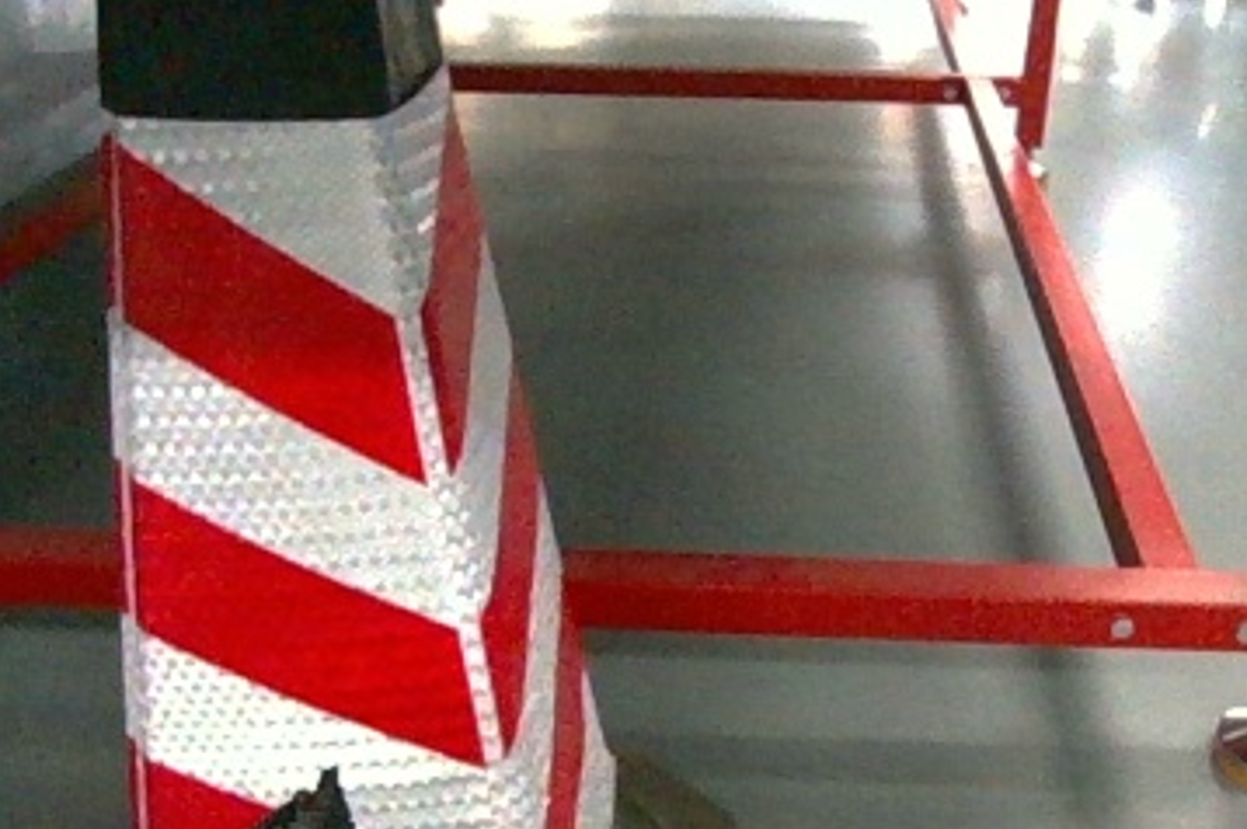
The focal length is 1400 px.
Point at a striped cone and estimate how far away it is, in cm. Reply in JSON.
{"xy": [346, 604], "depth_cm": 55.6}
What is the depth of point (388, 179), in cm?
49.3
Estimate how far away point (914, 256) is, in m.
1.835
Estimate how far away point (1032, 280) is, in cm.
139.1
